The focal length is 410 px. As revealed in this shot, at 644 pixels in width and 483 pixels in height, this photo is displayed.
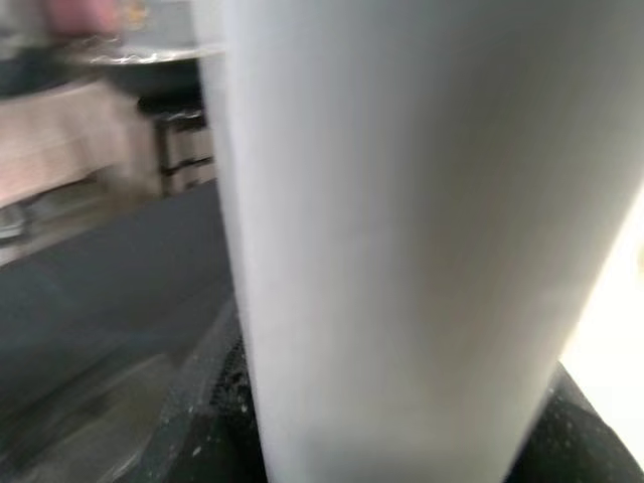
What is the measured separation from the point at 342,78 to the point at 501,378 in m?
0.050

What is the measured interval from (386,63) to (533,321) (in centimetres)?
4.1

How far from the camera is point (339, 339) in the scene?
0.059 metres

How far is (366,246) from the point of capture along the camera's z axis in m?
0.053

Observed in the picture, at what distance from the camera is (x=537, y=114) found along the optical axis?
4.6 cm

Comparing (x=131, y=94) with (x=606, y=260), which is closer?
(x=606, y=260)

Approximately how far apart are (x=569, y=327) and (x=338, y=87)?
5.1 centimetres

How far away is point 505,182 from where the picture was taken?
0.159 ft

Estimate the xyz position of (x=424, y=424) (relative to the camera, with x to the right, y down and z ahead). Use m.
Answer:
(0.016, 0.030, 0.066)

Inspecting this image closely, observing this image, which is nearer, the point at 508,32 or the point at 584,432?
the point at 508,32

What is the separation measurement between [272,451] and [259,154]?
0.048m

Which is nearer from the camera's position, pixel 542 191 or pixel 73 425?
pixel 542 191

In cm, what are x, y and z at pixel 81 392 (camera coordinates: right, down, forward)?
(-15.4, 9.9, 25.8)

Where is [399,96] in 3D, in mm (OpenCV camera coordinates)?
(9, -16, 45)

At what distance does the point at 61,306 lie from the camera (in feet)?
1.040

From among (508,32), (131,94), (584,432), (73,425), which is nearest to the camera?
(508,32)

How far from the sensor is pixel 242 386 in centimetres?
6.5

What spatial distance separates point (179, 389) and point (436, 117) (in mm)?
55

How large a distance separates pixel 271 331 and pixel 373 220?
0.98 inches

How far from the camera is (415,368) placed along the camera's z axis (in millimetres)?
60

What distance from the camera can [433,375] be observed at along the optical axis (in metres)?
0.061

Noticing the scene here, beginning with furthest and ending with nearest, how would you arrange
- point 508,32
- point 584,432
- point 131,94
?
point 131,94 > point 584,432 > point 508,32

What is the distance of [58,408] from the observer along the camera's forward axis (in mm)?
250
